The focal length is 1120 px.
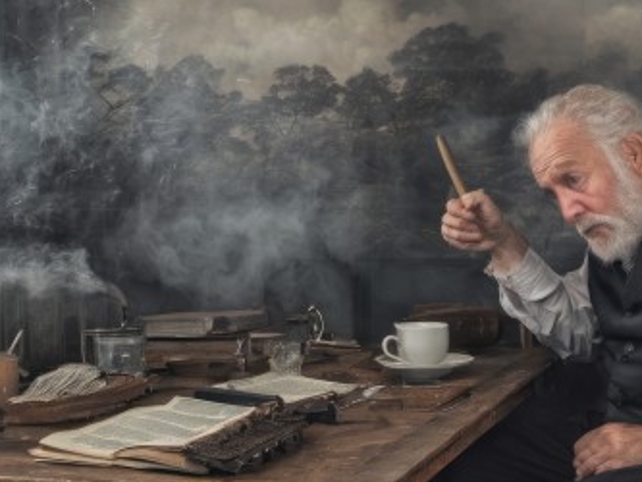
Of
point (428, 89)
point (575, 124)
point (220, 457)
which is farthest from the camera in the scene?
point (428, 89)

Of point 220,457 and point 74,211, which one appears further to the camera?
point 74,211

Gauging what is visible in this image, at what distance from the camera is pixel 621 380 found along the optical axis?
2862 millimetres

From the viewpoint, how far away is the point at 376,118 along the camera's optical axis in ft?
15.8

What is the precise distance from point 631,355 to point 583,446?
319 mm

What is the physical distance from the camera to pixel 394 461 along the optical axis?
205 cm

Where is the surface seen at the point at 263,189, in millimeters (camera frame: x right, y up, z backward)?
(-259, 229, -5058)

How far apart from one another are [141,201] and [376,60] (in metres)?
1.32

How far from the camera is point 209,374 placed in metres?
3.24

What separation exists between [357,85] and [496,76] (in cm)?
62

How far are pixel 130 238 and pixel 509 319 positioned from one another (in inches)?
73.3

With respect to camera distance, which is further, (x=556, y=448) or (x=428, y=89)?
(x=428, y=89)

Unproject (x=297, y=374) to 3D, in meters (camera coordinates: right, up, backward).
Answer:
(-0.07, -0.38, -3.19)

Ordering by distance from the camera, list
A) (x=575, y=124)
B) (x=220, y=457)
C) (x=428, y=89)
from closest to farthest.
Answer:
(x=220, y=457) → (x=575, y=124) → (x=428, y=89)

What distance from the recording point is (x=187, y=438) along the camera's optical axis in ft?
6.72

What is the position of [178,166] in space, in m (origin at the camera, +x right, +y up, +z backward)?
(-0.66, 0.34, -5.21)

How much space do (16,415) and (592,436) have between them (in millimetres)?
1336

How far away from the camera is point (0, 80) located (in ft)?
16.9

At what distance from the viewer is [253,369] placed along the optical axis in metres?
3.36

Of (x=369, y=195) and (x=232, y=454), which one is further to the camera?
(x=369, y=195)

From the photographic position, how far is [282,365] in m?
3.20

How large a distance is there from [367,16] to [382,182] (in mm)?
710

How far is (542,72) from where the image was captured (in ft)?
14.7
